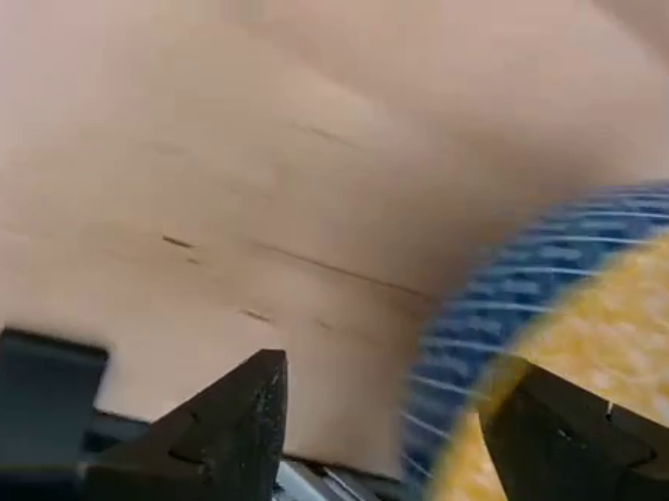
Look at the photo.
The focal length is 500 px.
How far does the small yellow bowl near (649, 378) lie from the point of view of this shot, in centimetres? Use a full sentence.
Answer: The small yellow bowl near (649, 378) sits 13.9 centimetres from the camera.
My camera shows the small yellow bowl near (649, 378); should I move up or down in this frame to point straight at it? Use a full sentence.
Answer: In the wrist camera image, pointing straight at the small yellow bowl near (649, 378) requires the gripper to move down.
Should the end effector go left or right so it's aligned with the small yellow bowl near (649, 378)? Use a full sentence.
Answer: The small yellow bowl near (649, 378) is positioned to the gripper's right.
